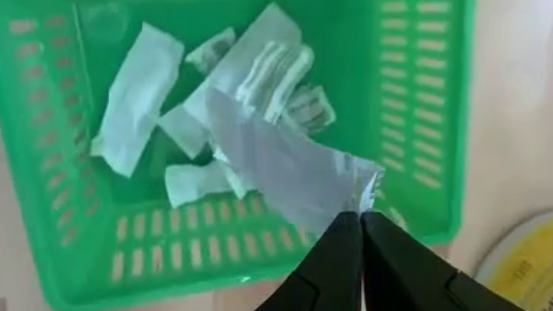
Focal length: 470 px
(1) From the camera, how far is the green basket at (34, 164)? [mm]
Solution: 148 mm
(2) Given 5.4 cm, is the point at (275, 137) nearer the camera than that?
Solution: No
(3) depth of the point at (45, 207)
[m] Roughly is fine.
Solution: 0.15 m
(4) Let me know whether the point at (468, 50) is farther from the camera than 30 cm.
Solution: No
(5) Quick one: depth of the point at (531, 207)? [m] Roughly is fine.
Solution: 0.26 m
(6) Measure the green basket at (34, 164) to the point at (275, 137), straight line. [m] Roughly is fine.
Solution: 0.07 m
